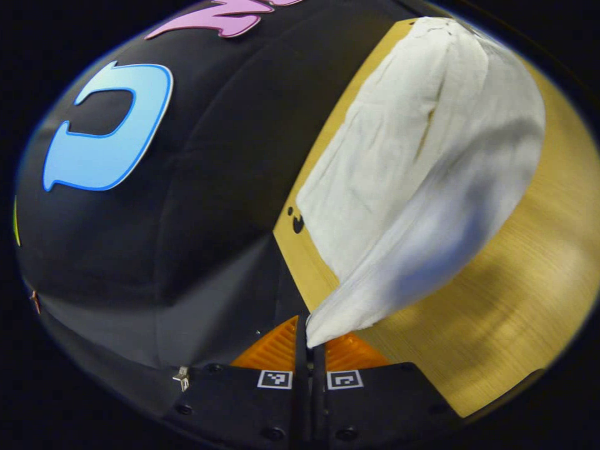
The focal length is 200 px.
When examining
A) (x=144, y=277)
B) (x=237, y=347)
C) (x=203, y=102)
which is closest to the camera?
(x=203, y=102)

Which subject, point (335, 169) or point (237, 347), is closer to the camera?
point (335, 169)

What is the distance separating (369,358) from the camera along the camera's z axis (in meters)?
0.076

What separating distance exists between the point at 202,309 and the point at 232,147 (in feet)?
1.392

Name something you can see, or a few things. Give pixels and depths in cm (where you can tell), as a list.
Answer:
- wooden worktop [537, 293]
- black booth wall [194, 187]: 34.3 cm
- white trousers [412, 182]

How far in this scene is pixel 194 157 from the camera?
1.024ft

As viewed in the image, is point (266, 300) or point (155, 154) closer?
point (155, 154)

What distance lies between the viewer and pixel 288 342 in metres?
0.098

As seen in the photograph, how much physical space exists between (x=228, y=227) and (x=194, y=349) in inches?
14.56

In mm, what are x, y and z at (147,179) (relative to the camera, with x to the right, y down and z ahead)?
(-280, -95, 279)

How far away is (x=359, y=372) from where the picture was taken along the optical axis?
2.37 inches

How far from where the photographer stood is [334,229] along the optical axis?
31.7cm

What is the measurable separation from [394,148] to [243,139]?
27.1 cm

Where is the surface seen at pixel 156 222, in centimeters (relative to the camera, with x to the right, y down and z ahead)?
(-29.0, -0.7, 32.8)

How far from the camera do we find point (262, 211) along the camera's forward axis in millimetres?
464

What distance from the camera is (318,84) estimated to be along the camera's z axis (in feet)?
1.122

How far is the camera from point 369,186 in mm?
270

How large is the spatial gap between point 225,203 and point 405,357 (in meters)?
0.429
